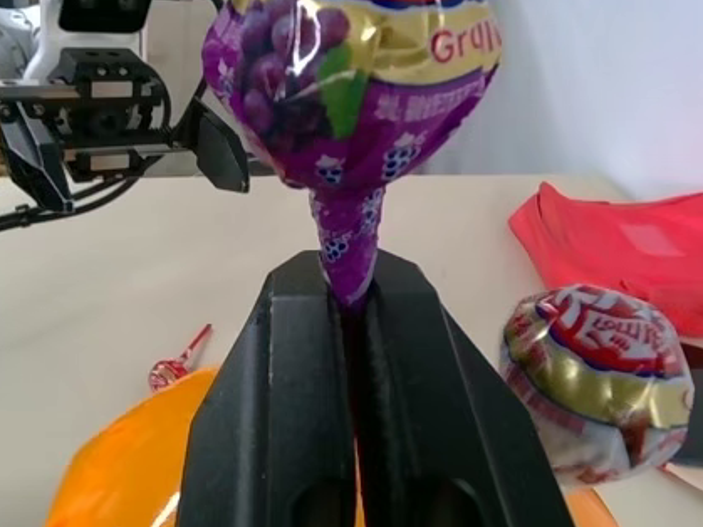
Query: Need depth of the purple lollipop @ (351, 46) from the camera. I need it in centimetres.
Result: That's 6.5 centimetres.
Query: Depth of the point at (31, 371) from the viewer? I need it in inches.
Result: I'd say 16.8 inches.
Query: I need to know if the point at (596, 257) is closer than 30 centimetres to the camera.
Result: no
